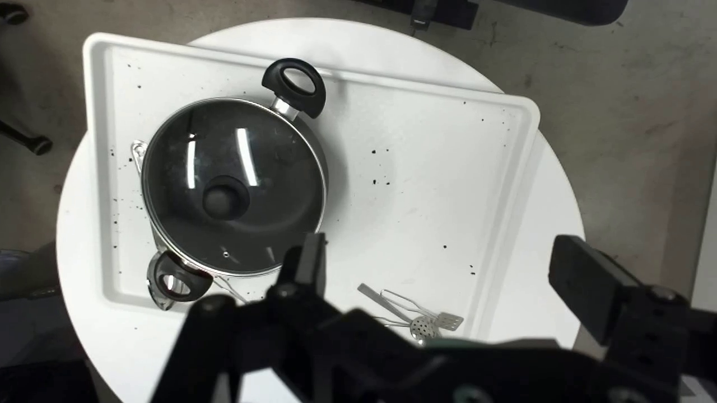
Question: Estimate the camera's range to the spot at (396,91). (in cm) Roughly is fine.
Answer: ~58 centimetres

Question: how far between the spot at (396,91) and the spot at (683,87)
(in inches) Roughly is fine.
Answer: ~49 inches

